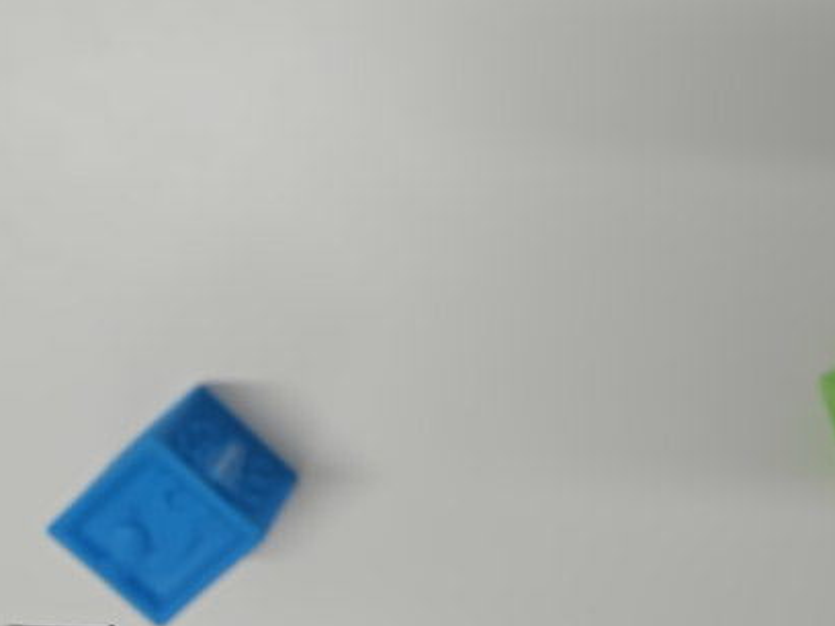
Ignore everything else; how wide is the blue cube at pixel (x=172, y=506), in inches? approximately 2.9 inches
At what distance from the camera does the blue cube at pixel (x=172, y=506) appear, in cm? approximately 36.3 centimetres
